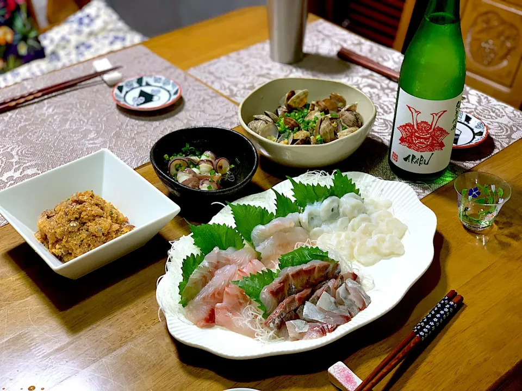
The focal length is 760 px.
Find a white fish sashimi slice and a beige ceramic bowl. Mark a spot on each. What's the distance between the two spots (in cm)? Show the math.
White fish sashimi slice: pixel (237, 303), depth ≈ 73.4 cm
Beige ceramic bowl: pixel (305, 151), depth ≈ 87.2 cm
Offset across the image ≈ 17.2 cm
Depth offset = 87.2 − 73.4 = 13.8 cm
Straight-line distance = √(offset across the image² + depth offset²) = √(17.2² + 13.8²) = 22.1 cm
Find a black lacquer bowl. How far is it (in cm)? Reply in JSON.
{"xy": [203, 143], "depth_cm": 92.9}
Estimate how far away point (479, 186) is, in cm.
85.2
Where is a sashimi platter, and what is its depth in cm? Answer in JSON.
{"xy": [295, 265], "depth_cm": 73.3}
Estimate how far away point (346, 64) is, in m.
1.17
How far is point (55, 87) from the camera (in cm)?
110.4
